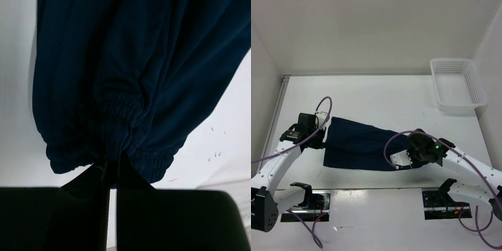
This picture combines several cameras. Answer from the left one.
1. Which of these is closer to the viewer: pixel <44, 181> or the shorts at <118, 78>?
the shorts at <118, 78>
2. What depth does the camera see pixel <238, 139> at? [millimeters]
roughly 366 mm
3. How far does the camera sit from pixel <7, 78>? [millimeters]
roughly 156 mm
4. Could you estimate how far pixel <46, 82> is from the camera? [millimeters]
roughly 162 mm
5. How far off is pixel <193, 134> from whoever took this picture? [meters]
roughly 0.302 m
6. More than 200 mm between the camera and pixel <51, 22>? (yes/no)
no
